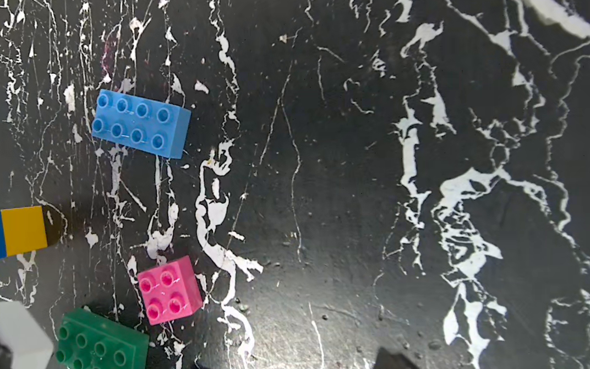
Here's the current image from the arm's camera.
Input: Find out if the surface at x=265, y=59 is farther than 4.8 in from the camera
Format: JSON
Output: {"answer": true}
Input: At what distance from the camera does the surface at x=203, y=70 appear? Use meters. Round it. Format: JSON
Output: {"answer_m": 0.24}
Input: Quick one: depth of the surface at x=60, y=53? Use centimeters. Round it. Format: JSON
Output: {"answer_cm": 25}
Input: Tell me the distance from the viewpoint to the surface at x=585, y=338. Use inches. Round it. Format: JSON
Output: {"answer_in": 8}
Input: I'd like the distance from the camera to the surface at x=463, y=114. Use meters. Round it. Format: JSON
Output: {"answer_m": 0.22}
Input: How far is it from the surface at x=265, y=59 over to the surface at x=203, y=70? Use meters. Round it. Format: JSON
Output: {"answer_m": 0.04}
